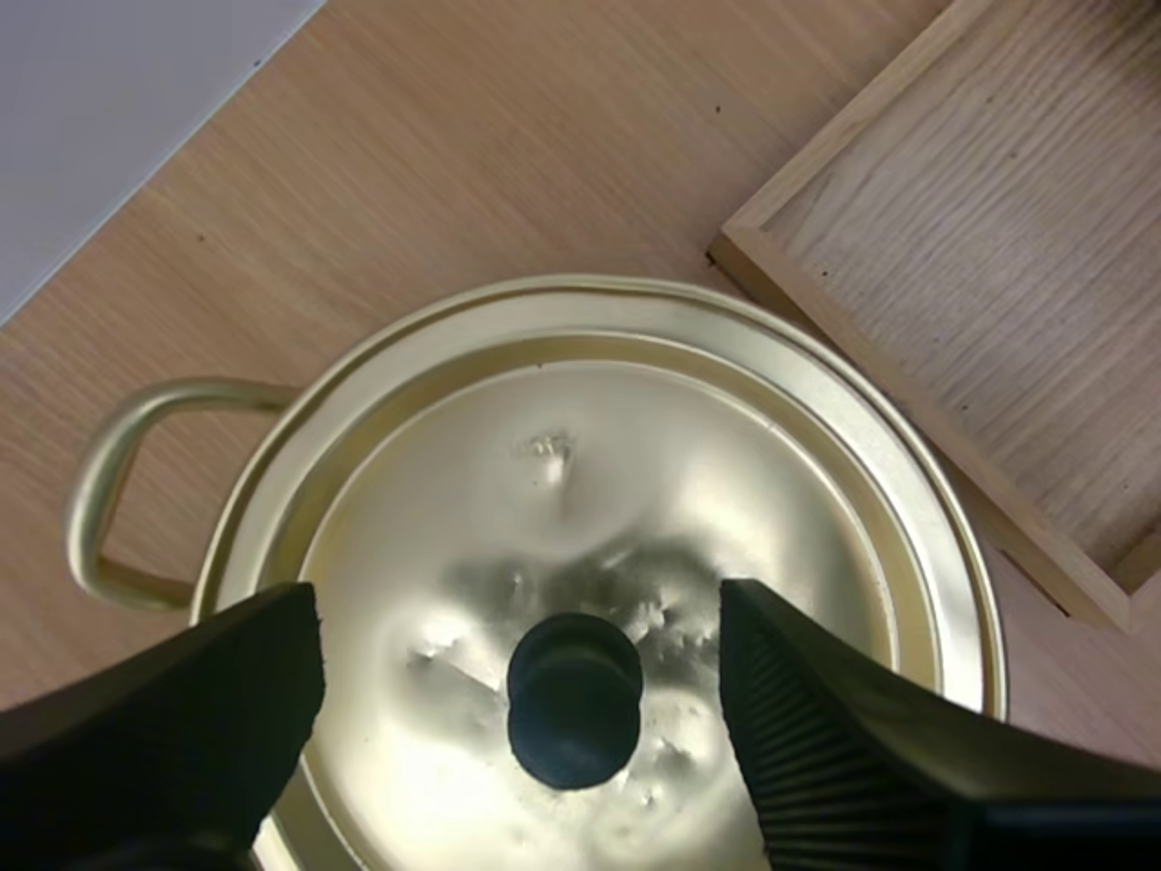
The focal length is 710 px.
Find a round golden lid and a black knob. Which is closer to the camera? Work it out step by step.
Round golden lid: pixel (617, 492), depth ~ 15.2 cm
Black knob: pixel (574, 701), depth ~ 12.2 cm
Depths: 12.2 < 15.2
Answer: black knob
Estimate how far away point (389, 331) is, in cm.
15.2
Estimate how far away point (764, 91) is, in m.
0.226
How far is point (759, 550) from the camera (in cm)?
15.0
